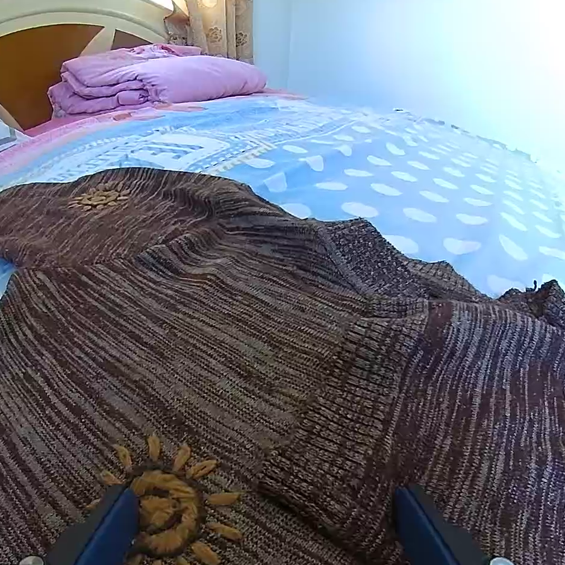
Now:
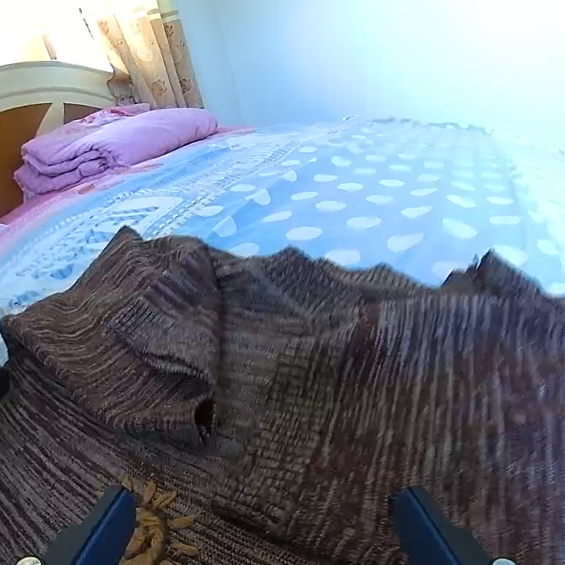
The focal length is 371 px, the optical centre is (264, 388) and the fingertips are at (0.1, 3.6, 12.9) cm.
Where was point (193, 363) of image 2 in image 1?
[239, 315]
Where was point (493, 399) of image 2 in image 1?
[543, 427]
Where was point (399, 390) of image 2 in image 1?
[460, 395]
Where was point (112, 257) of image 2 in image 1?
[154, 184]
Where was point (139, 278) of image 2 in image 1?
[180, 213]
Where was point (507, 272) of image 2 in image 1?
out of view
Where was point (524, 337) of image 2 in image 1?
out of view
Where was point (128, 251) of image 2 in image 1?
[173, 181]
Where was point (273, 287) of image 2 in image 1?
[337, 255]
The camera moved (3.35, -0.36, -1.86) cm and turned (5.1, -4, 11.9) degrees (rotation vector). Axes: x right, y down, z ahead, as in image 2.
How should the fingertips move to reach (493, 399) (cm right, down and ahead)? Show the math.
Match in image 1: (543, 427)
Lens distortion: too large to triangulate
Estimated depth ≈ 13.0 cm
Right of the camera ≈ 9.3 cm
Down from the camera ≈ 0.4 cm
From the fingertips = (right, down, depth) - fingertips = (9.3, 0.4, 13.0) - (0.1, 3.6, 12.9) = (9.2, -3.2, 0.1) cm
If I closed now, would that point be between the fingertips? no
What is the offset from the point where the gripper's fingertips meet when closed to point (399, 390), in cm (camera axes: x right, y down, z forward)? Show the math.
Match in image 1: (460, 395)
Lens distortion: too large to triangulate
Estimated depth ≈ 14.8 cm
Right of the camera ≈ 5.6 cm
Down from the camera ≈ 0.1 cm
From the fingertips = (right, down, depth) - fingertips = (5.6, 0.1, 14.8) - (0.1, 3.6, 12.9) = (5.5, -3.5, 1.9) cm
If I closed now, would that point be between the fingertips? no
